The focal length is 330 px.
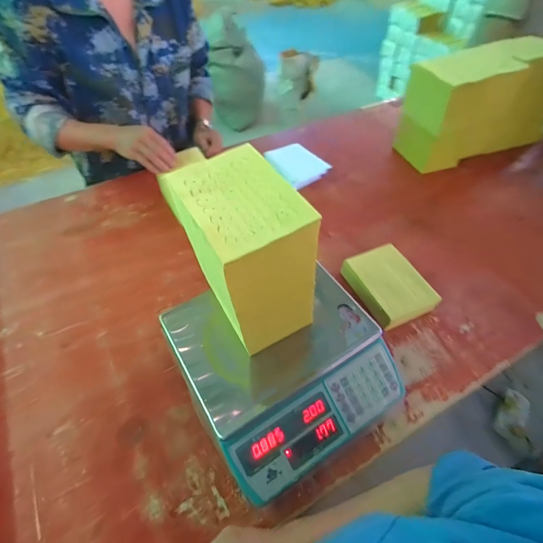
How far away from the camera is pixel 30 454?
50.2 centimetres

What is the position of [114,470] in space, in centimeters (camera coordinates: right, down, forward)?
(-23.9, 30.4, 49.7)

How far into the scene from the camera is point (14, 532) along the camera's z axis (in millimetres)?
445

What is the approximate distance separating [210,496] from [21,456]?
29.9cm

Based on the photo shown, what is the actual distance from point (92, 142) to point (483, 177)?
3.321ft

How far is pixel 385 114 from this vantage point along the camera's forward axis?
4.284ft

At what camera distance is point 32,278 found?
0.693 m

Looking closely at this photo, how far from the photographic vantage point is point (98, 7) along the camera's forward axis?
697 mm

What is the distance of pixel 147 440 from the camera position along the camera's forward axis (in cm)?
52.1

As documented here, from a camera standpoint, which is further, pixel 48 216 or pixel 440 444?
pixel 440 444

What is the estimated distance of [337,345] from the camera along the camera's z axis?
517 mm

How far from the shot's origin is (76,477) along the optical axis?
0.490 meters

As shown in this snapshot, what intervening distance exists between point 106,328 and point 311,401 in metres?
0.418

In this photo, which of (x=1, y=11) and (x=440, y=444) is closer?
(x=1, y=11)

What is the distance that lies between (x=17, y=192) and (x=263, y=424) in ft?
7.714

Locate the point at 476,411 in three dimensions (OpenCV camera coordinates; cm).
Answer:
(84.2, 57.6, 134.4)

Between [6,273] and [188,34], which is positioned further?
[188,34]

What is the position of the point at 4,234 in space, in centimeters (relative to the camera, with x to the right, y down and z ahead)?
(-60.4, -8.5, 73.9)

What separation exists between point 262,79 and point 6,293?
2.324m

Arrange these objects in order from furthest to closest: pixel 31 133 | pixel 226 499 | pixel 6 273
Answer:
pixel 31 133 > pixel 6 273 > pixel 226 499

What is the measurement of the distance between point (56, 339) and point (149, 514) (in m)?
0.355

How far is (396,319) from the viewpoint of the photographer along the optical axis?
60.1 centimetres

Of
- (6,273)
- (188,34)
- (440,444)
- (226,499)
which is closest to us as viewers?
(226,499)
